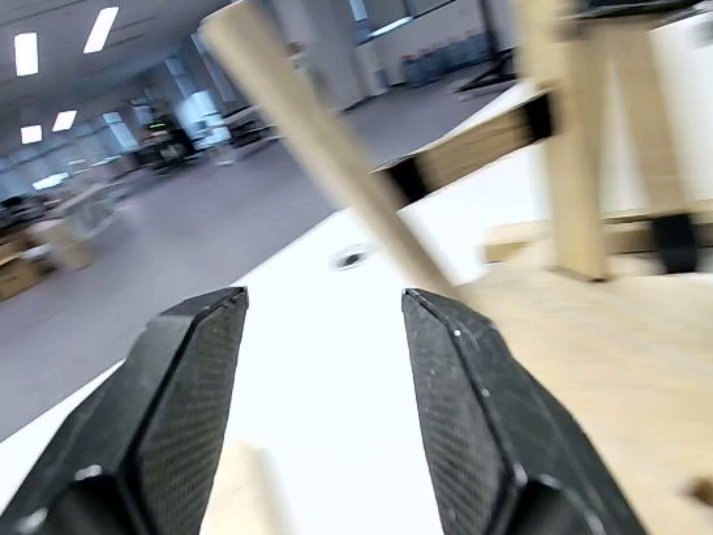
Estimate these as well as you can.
The surface at (351,412) vs the surface at (696,398): is the first one farther from the camera?

yep

Quick one: depth of the surface at (591,213)?

246 mm

Could you check if the surface at (613,268) is closer to the camera than 120 mm?

nope

Less than 100 mm from the camera: is that where the surface at (617,300) is?

nope

Where along the depth axis is the surface at (450,482), counting from the camera?

68 mm

Give me the range from the camera to the surface at (434,377).

76 mm

What is the direct line distance between the surface at (696,398) and the surface at (617,300)?

73 mm

Based on this photo, what's the distance between the surface at (613,268) and the surface at (450,482)?

248 mm

